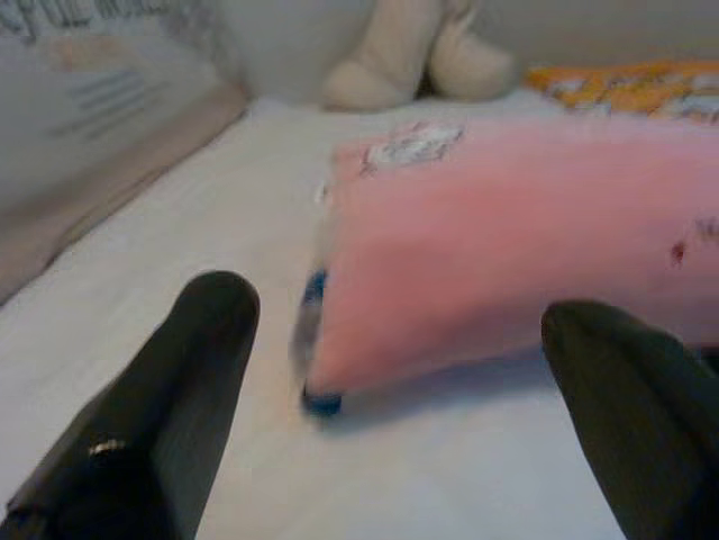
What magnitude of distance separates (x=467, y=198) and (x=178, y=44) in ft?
2.98

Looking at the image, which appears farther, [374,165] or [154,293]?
[154,293]

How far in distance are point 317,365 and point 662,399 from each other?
0.780ft

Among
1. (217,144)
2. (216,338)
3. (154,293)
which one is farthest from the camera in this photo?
(217,144)

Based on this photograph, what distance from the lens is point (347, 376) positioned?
279 millimetres

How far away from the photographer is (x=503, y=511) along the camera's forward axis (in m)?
0.27

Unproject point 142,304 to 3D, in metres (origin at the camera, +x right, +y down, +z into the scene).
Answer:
(-0.223, 0.031, 0.467)

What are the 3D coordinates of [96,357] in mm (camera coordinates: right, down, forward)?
(-232, 72, 400)

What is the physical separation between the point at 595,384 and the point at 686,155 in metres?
0.31

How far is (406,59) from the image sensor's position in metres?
1.07

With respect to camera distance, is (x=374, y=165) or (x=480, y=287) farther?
(x=374, y=165)

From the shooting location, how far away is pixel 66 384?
0.38m

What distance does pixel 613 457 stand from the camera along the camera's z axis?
0.08m

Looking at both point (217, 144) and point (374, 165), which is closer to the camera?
point (374, 165)

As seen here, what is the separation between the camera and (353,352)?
10.92 inches

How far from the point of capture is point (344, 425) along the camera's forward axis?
319 mm

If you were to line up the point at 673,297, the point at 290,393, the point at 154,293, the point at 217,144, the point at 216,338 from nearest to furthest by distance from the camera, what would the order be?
the point at 216,338, the point at 673,297, the point at 290,393, the point at 154,293, the point at 217,144

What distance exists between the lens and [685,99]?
90.9cm

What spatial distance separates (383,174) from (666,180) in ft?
0.62

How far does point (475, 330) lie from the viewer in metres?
0.27

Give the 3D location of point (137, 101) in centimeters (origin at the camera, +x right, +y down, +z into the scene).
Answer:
(-39.5, -30.3, 80.6)

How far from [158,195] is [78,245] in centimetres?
17.7

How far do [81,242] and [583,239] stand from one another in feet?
2.00
